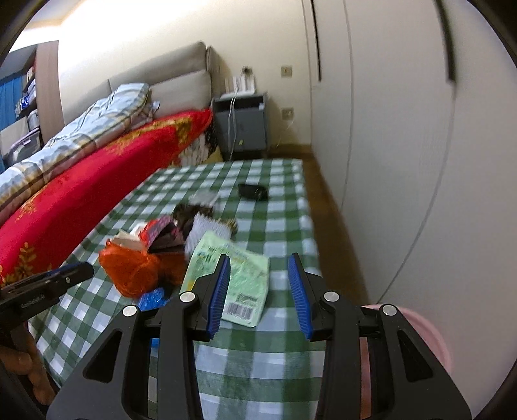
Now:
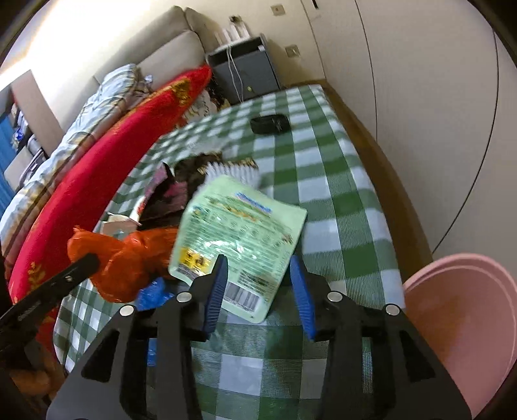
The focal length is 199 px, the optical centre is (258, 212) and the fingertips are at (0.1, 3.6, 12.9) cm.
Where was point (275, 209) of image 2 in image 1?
[251, 256]
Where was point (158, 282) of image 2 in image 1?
[159, 289]
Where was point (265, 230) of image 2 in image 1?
[249, 267]
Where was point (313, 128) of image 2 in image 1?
[284, 202]
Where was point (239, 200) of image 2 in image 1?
[226, 249]
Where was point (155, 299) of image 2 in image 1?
[156, 302]
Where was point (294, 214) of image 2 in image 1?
[263, 260]
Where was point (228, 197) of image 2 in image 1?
[219, 247]
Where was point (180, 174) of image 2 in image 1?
[180, 217]
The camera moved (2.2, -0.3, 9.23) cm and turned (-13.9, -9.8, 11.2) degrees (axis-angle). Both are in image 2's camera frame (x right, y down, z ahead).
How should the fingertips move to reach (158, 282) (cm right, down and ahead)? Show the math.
In image 1: (159, 289)
Lens distortion: noticeable, but triangulation still works here
Corrected for the turn = (159, 289) rotated by (13.9, 9.8, -11.2) degrees = (213, 247)
Parallax in x = 213 - 158 = 55 px
Pixels from centre = 213 - 258 = -45 px
Depth = (focal length · move right - pixels from centre · move ahead) / parallax = (199 · 2.2 - (-45) · 9.23) / 55 = (437.8 - (-415.35)) / 55 = 853.15 / 55 = 15.5 cm
Right of the camera ≈ -9.0 cm
Down from the camera ≈ 6.3 cm
From the fingertips = (right, down, depth) - fingertips = (-9.0, 6.3, 15.5) - (0.1, 3.6, 12.9) = (-9.1, 2.7, 2.6) cm
Would closing now pinch that exact spot? no
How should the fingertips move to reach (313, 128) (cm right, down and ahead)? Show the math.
In image 1: (284, 202)
Lens distortion: too large to triangulate
Depth by eye ≈ 26.9 cm
Right of the camera ≈ 8.2 cm
Down from the camera ≈ -12.5 cm
From the fingertips = (right, down, depth) - fingertips = (8.2, -12.5, 26.9) - (0.1, 3.6, 12.9) = (8.1, -16.1, 14.0) cm
Would closing now pinch that exact spot? no
